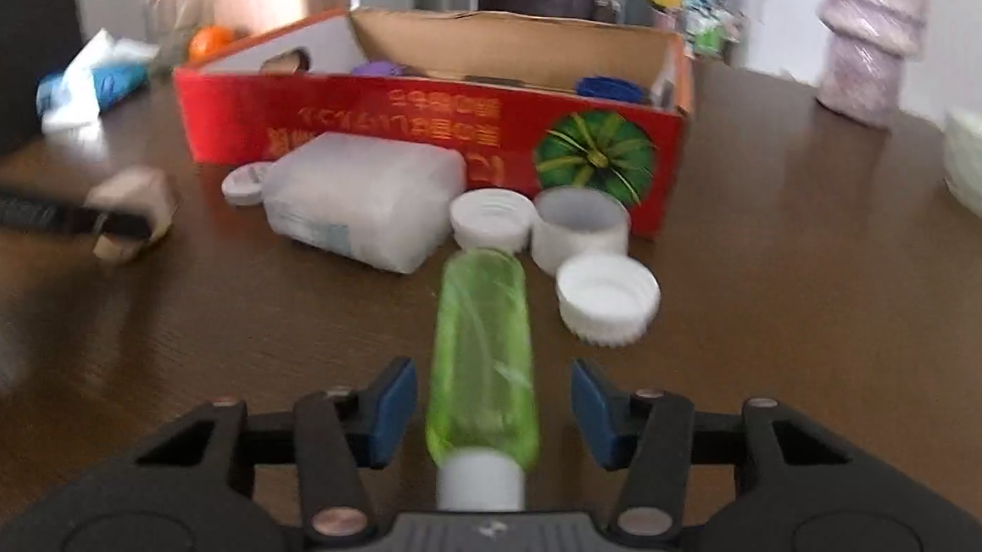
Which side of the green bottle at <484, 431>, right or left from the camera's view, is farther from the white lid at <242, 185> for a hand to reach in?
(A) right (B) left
A

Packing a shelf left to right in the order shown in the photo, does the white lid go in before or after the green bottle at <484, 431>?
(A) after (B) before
B

